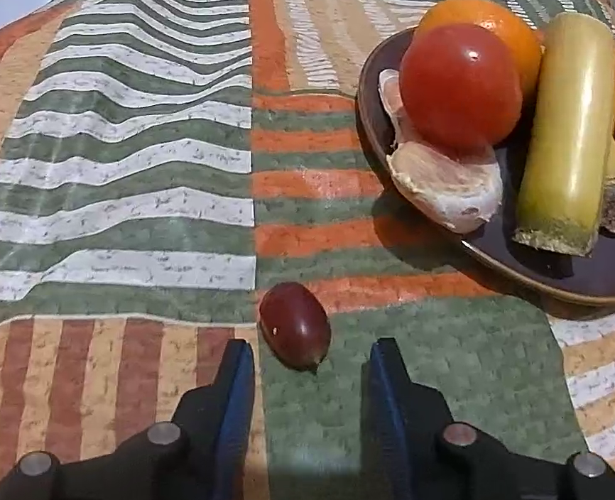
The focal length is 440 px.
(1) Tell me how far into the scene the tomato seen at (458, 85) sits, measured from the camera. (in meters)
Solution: 0.132 m
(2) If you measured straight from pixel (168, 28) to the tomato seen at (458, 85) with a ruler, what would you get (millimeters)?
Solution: 187 mm
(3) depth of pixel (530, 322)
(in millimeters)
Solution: 147 mm
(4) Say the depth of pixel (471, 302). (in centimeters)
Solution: 15.0 cm
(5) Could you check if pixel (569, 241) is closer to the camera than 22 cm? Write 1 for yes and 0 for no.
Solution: 1
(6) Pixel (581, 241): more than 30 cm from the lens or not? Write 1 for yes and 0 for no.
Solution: 0
